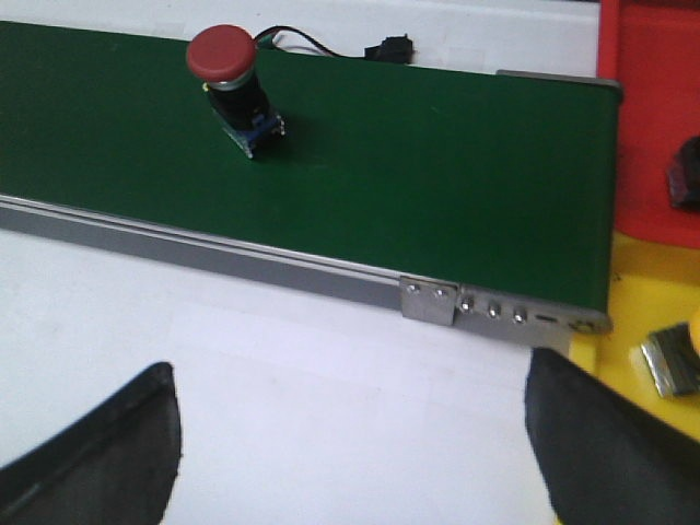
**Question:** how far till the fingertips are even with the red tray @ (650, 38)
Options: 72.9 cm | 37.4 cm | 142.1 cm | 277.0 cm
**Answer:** 37.4 cm

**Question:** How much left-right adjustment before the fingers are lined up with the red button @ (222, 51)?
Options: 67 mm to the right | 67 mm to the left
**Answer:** 67 mm to the left

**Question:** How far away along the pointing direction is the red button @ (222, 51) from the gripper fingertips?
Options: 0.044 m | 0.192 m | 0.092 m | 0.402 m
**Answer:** 0.192 m

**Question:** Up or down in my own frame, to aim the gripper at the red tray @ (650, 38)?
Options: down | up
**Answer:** up

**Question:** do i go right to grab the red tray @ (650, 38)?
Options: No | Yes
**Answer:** Yes

